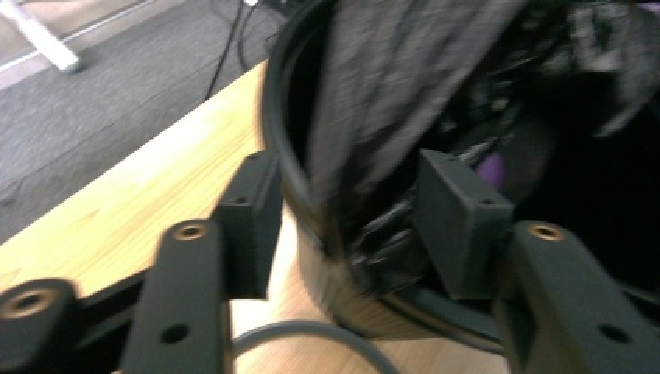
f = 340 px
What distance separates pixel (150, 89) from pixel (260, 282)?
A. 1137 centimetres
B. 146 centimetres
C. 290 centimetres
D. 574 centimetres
B.

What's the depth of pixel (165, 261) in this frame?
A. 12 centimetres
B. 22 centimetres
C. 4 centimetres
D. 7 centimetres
D.

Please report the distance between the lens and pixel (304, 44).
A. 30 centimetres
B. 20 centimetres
B.

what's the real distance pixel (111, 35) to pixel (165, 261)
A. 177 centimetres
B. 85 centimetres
A.

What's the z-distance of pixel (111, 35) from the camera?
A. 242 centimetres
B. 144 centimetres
B.

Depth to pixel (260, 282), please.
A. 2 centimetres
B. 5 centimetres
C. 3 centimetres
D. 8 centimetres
D.

